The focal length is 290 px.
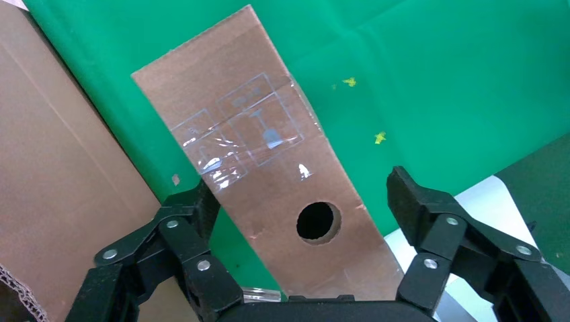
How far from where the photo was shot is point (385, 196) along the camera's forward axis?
1.336 feet

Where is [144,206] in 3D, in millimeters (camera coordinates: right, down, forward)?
(-157, 46, 324)

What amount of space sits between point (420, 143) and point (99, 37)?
40.6 centimetres

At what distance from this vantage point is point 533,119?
409 mm

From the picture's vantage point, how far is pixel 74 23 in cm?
30.5

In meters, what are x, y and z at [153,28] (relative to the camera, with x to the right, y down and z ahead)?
(-0.145, -0.149, 0.318)

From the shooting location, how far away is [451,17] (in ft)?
1.177

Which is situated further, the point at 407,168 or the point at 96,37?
the point at 407,168

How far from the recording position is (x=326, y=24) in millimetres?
342

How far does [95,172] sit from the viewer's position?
10.80 inches

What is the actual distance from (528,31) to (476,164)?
0.600ft

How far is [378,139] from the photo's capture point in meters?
0.385

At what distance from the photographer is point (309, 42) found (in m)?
0.344

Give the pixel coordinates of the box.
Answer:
(262, 154)

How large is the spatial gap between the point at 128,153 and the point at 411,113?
1.170ft

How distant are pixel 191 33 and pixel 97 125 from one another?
0.144m

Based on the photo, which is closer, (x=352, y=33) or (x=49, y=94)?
(x=49, y=94)

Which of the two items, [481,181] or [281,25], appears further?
[481,181]
